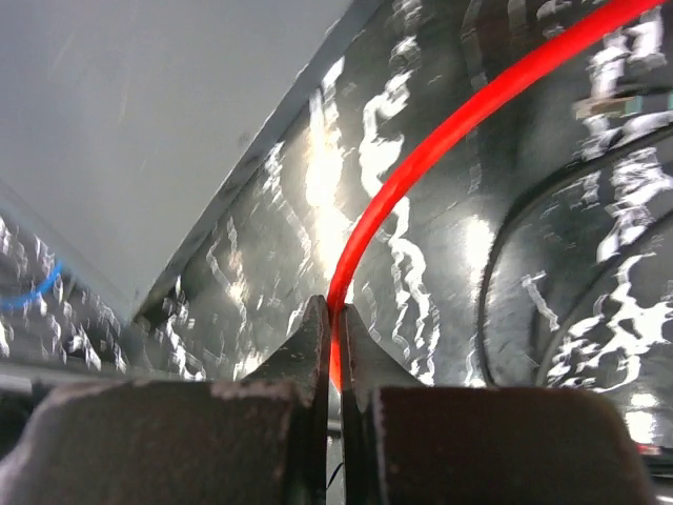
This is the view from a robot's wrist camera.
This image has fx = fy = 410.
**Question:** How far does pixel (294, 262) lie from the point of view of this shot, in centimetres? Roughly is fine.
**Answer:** That's 30 cm.

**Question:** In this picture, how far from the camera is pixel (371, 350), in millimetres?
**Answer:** About 96 mm.

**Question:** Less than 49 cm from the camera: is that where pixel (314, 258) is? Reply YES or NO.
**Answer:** YES.

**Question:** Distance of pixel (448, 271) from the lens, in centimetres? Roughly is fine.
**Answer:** The camera is 27 cm from pixel (448, 271).

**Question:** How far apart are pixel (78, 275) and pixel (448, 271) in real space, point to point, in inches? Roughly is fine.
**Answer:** About 11 in, straight-line.

